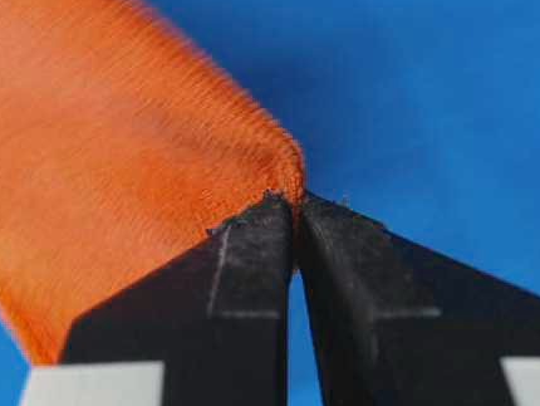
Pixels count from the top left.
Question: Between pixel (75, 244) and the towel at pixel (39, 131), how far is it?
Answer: 1.5 inches

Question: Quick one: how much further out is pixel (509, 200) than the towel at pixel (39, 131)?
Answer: 1.8 inches

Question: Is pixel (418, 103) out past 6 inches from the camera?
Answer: yes

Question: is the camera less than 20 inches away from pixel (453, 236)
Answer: yes

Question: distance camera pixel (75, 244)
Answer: 10.3 inches

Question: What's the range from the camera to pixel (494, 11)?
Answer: 12.6 inches

